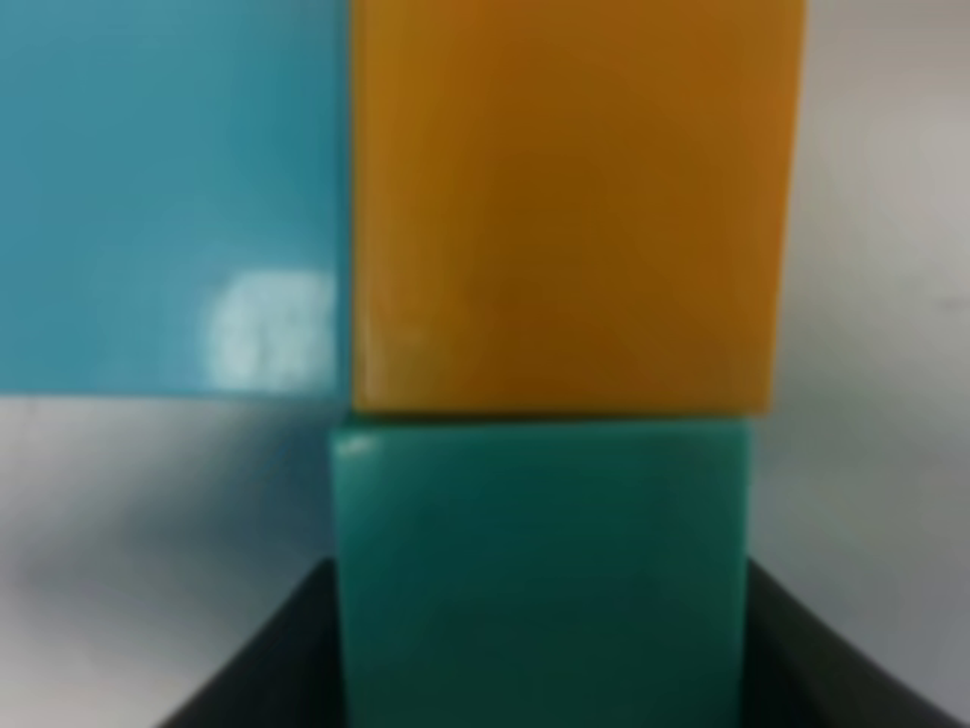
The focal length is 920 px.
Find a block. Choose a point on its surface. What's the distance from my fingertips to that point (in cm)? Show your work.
Where the fingertips would meet: pixel (507, 595), depth: about 12.0 cm
Block: pixel (540, 575), depth: about 9.2 cm
Ahead = object depth - fingertip depth = 9.2 - 12.0 = -2.8 cm
Right of the fingertips: about 0.3 cm
Down from the fingertips: about -0.9 cm
Straight-line distance = sqrt(ahead^2 + right^2 + down^2) = sqrt((-2.8)^2 + 0.3^2 + (-0.9)^2) = 3.0 cm
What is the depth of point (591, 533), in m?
0.091
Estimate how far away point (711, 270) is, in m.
0.091
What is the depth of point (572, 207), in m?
0.089
